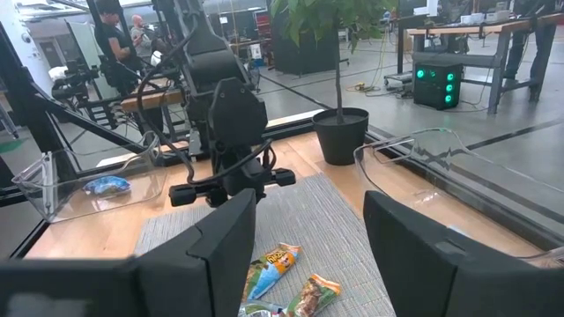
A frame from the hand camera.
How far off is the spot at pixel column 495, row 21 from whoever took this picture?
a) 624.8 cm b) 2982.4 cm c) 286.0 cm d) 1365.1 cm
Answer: c) 286.0 cm
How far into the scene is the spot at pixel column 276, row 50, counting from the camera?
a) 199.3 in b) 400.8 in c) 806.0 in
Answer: a) 199.3 in
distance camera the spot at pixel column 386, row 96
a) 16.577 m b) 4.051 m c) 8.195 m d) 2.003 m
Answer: b) 4.051 m
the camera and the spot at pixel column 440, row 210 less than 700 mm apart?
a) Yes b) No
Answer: a) Yes
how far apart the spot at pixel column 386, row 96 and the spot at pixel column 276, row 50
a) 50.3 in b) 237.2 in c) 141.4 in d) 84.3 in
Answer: d) 84.3 in
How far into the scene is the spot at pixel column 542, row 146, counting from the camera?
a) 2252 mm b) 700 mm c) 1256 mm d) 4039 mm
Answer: a) 2252 mm
